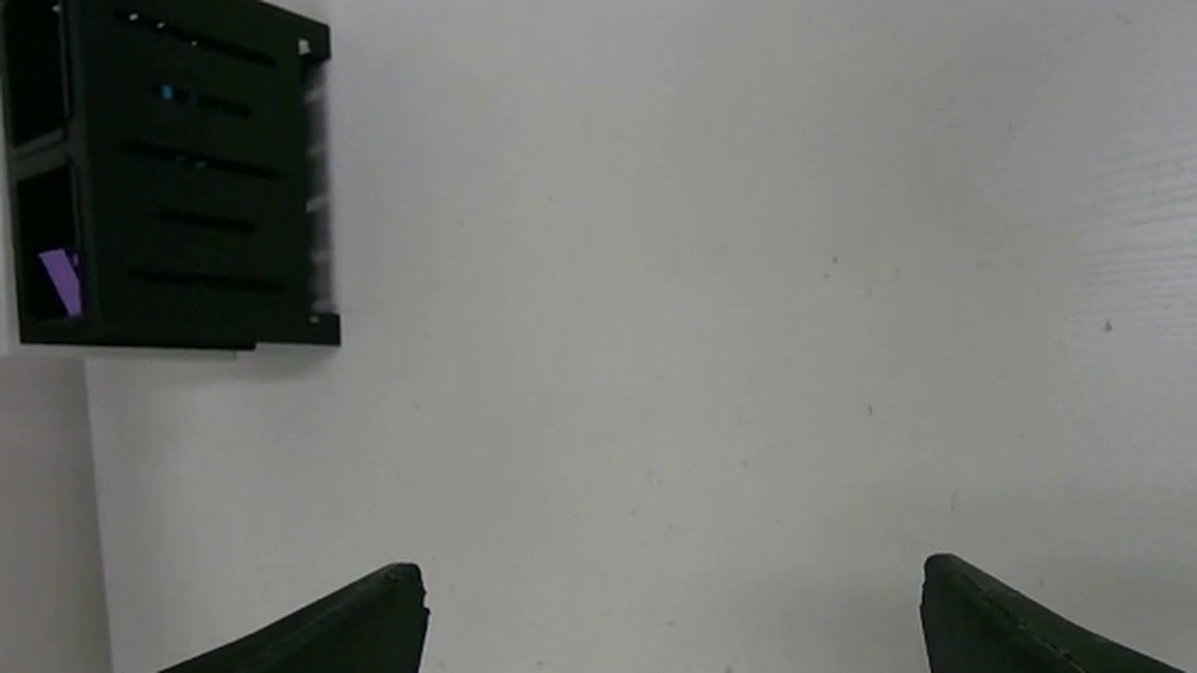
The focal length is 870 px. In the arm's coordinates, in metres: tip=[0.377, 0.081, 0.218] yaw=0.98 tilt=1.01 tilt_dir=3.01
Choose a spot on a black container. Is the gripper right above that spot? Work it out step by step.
Black container: at (158, 83)
Spot straight below the gripper: (998, 512)
Gap right in the image ≈ -0.378 m
Gap up in the image ≈ 0.211 m
Image right, in the arm's axes = (cos(yaw), sin(yaw)) = (cos(0.98), sin(0.98)) = (0.557, 0.830)
Image up, in the arm's axes = (-sin(yaw), cos(yaw)) = (-0.830, 0.557)
Move = gap right × image right + gap up × image up = -0.378 × (0.557, 0.830) + 0.211 × (-0.830, 0.557) = (-0.386, -0.196) m
Target = tip + move = (0.377, 0.081) + (-0.386, -0.196) = (-0.009, -0.115) m
Distance to move = √((-0.386)² + (-0.196)²) = 0.433 m
Lined up (within 0.02 m)? 0.433 ≥ 0.02, so no
